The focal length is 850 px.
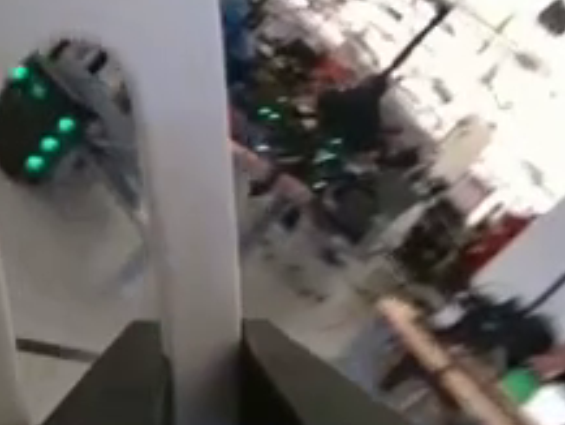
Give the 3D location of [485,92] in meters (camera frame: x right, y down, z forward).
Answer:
(0.978, -0.595, 4.514)

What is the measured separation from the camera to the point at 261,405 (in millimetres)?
87

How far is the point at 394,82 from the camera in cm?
456.8

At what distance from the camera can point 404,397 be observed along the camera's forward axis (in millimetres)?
3144

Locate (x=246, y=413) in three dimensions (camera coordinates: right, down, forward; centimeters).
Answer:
(-0.4, 2.1, 9.2)

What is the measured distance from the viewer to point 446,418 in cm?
307.1

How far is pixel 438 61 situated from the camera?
4.543 meters

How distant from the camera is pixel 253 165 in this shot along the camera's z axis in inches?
142.15

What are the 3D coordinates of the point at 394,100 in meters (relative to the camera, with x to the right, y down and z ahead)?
(0.549, -0.574, 4.561)

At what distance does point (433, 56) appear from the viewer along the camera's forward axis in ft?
14.917

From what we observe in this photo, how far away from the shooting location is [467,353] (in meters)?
3.122

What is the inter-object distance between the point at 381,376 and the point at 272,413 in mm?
3155

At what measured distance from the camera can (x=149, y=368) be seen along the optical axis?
0.289 feet
